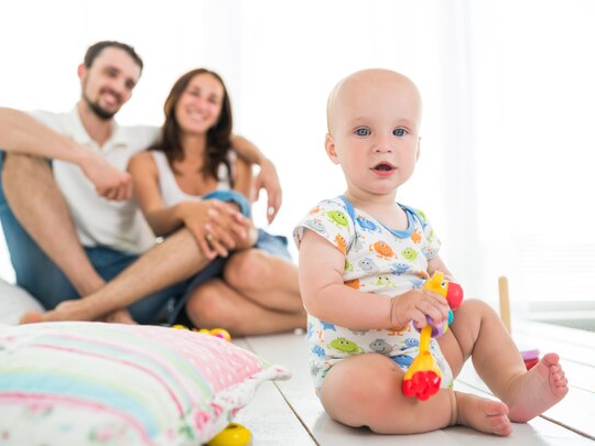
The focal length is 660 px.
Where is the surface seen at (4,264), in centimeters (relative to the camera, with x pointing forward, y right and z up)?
(306, -138, -20)

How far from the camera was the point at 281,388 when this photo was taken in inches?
49.3

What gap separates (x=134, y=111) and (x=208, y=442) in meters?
2.48

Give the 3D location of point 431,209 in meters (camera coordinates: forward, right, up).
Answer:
(3.42, 0.70, 0.07)

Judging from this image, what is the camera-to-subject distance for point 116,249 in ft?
7.76

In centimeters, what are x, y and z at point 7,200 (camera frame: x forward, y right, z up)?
(212, -95, 7)

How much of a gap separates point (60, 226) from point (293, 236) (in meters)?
1.25

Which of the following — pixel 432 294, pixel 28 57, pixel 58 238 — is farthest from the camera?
pixel 28 57

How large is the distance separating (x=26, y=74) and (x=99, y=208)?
118cm

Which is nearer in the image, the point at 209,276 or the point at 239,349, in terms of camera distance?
the point at 239,349

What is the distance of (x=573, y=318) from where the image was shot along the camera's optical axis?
2.79 meters

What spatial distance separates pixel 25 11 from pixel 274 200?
186 centimetres

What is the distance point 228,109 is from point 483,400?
180cm

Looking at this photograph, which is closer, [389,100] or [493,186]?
[389,100]

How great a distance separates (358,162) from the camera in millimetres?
1022

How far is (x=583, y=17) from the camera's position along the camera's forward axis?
3313 millimetres

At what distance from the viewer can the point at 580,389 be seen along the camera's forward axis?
125 cm

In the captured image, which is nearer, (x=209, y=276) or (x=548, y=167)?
(x=209, y=276)

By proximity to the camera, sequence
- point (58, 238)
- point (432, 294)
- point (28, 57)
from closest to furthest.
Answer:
point (432, 294), point (58, 238), point (28, 57)

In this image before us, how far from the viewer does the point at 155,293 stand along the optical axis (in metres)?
2.11

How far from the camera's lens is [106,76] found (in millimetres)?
2369

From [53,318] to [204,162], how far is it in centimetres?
89

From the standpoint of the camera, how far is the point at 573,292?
3.30m
